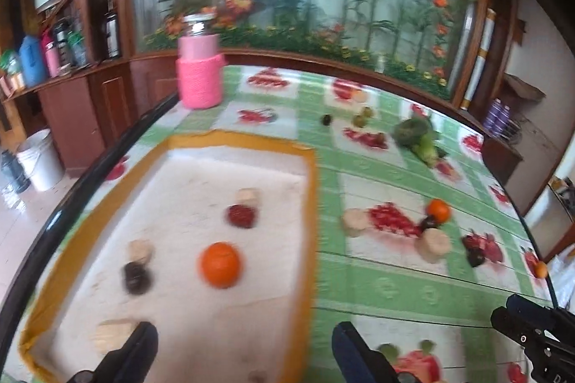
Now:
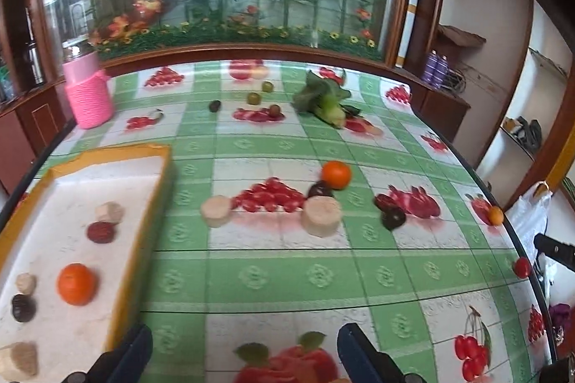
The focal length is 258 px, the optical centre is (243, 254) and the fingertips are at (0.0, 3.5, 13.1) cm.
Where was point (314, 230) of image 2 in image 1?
[428, 257]
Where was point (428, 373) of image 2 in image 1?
out of view
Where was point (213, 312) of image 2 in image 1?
[357, 313]
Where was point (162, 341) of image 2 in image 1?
[313, 335]
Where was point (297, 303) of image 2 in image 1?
[417, 314]
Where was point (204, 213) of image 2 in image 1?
[345, 222]
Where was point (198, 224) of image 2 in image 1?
[336, 230]
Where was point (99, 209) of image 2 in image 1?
[241, 193]
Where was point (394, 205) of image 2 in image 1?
[477, 247]
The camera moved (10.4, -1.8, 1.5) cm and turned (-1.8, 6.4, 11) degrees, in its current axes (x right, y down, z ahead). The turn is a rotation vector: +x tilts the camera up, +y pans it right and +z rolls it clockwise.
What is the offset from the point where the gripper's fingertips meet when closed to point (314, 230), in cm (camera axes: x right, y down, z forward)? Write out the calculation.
Match in image 1: (428, 257)
Lens distortion: too large to triangulate
Depth by eye ≈ 23.1 cm
Right of the camera ≈ 6.6 cm
Down from the camera ≈ -2.2 cm
From the fingertips = (right, down, depth) - fingertips = (6.6, -2.2, 23.1) - (0.0, 3.5, 13.1) = (6.6, -5.7, 10.0) cm
Between the fingers? no
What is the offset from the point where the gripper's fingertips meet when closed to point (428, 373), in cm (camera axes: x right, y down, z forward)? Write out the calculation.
Match in image 1: out of view, so can't triangulate
Depth by eye ≈ 16.0 cm
Right of the camera ≈ 15.7 cm
Down from the camera ≈ 10.1 cm
From the fingertips = (right, down, depth) - fingertips = (15.7, 10.1, 16.0) - (0.0, 3.5, 13.1) = (15.7, 6.6, 2.9) cm
Between the fingers? no
